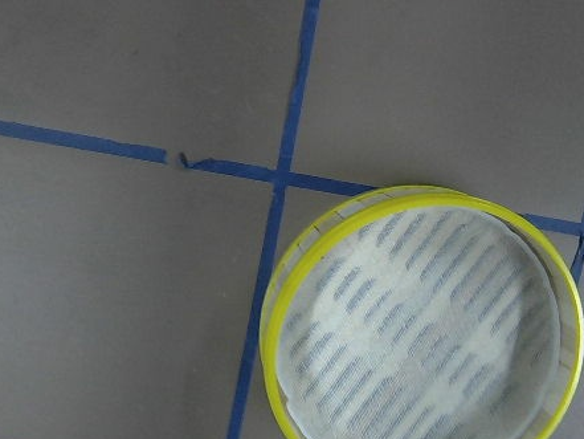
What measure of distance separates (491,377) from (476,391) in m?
0.016

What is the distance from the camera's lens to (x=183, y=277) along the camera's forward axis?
1.487 ft

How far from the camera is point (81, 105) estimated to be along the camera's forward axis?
1.415ft

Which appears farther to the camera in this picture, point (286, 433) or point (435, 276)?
point (435, 276)

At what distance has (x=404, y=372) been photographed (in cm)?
45.5

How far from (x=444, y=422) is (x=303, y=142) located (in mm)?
238

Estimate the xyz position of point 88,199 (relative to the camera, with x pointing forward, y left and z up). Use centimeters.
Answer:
(44.0, 14.6, 1.4)

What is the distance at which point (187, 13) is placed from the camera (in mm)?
430

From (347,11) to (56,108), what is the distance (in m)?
0.214

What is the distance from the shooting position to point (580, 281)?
481 millimetres

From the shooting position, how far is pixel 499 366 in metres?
0.459

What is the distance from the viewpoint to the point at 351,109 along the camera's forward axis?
0.448 metres

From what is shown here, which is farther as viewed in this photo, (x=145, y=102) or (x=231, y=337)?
(x=231, y=337)

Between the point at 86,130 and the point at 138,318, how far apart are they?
0.141m

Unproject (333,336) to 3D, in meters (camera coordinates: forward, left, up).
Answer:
(0.448, -0.030, -0.086)

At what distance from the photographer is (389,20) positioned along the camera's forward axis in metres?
0.441

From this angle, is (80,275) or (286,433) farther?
(80,275)

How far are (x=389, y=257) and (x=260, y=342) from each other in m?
0.117

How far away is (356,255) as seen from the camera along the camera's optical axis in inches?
17.34

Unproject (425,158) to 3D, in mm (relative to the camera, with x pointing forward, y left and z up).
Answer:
(458, -100, 45)

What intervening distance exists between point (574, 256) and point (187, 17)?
341 millimetres
